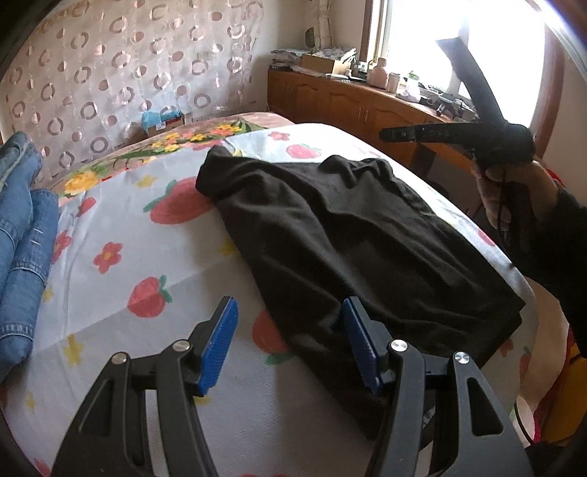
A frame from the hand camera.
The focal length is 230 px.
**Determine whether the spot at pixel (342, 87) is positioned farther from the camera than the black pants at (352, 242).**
yes

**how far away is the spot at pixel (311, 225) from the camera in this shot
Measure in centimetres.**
15.6 cm

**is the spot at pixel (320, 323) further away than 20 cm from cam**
no

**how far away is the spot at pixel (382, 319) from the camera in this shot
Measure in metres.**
0.122 m

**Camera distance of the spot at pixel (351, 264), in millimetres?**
150 mm

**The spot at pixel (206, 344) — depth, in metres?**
0.076 m

